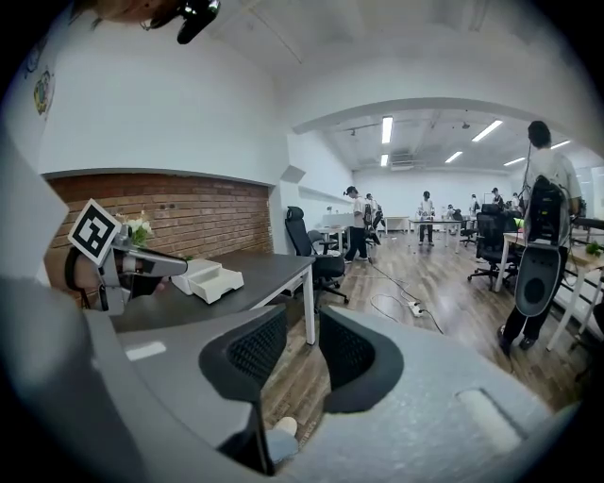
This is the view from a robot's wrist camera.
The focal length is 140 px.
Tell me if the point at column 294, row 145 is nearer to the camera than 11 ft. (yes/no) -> yes
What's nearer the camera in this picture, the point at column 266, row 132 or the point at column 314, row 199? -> the point at column 266, row 132
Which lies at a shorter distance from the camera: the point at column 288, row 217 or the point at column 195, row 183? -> the point at column 195, row 183
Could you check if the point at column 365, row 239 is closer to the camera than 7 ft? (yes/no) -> no
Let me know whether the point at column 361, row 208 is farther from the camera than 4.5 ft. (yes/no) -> yes
